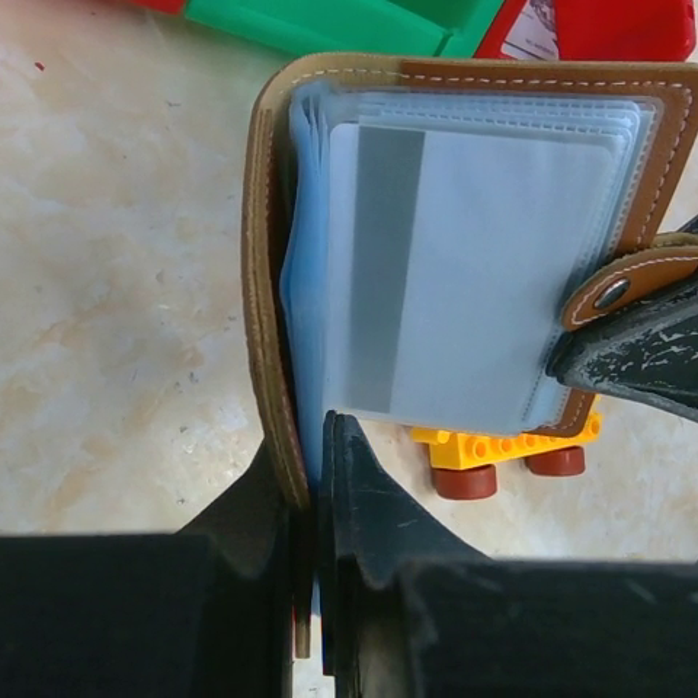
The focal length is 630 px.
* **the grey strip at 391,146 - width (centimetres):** 1.2
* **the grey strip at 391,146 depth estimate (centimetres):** 11.4
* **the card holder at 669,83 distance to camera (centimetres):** 11.1
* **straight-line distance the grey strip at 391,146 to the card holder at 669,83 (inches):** 2.0
